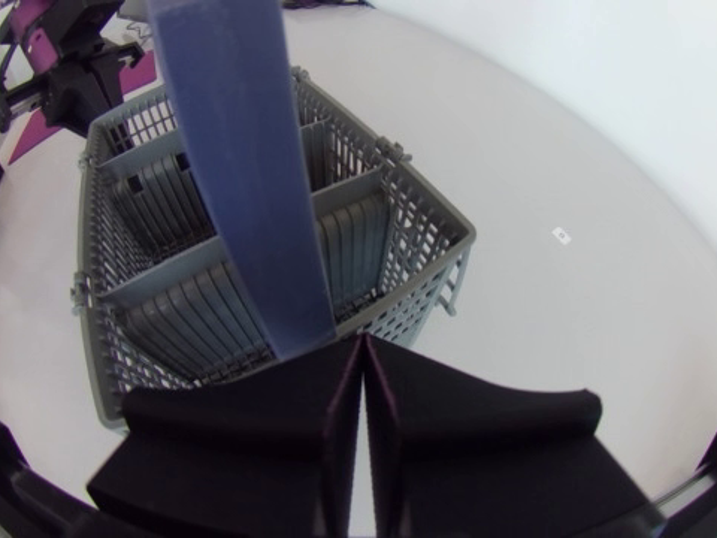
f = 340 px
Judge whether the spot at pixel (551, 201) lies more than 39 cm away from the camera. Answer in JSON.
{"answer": false}
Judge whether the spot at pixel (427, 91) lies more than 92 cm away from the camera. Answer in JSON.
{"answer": false}
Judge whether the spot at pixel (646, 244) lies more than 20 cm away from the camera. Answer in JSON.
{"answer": true}
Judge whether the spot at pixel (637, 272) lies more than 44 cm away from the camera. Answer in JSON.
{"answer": false}
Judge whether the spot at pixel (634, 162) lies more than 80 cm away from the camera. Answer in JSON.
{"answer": false}
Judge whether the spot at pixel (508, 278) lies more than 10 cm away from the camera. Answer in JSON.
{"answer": true}
